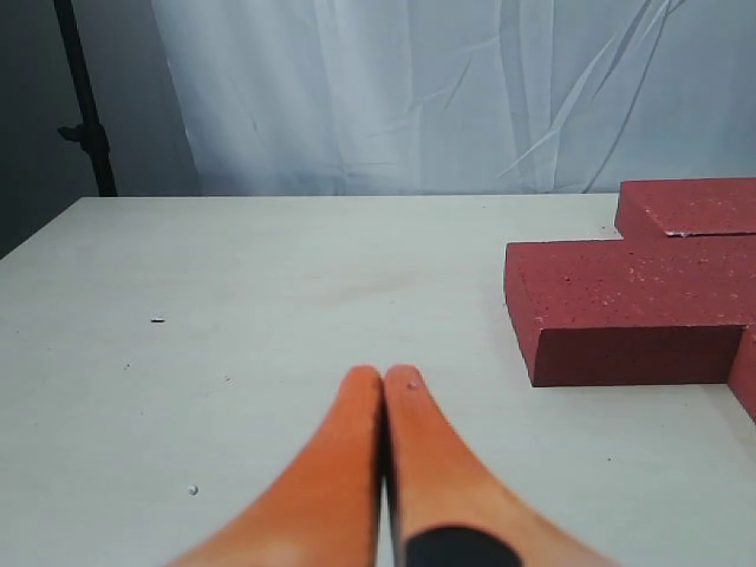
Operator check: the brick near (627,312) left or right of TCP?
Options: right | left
right
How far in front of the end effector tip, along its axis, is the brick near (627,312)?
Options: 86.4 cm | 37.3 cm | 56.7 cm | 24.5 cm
24.5 cm
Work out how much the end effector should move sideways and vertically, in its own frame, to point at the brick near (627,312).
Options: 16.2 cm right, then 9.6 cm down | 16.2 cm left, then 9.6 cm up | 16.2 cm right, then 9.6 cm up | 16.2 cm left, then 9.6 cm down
16.2 cm right, then 9.6 cm down
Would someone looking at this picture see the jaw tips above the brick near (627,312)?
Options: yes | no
no
